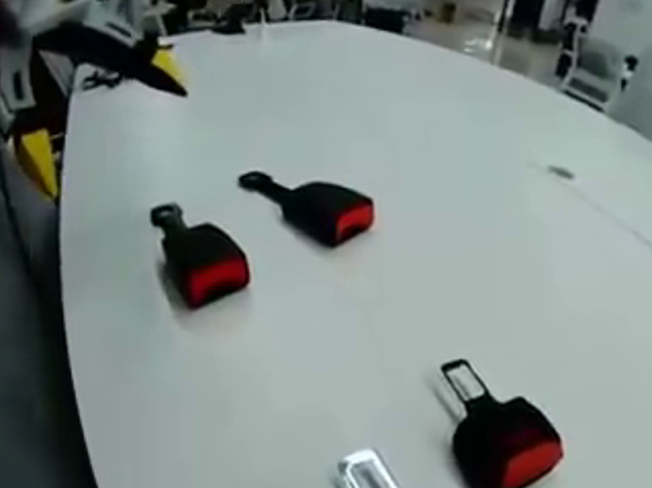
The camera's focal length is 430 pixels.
the spot at (520, 376) or the spot at (650, 319) in front = The spot at (520, 376).
viewer distance to the spot at (485, 11) = 4561 mm.
the spot at (313, 248) depth from viewpoint = 359 mm.
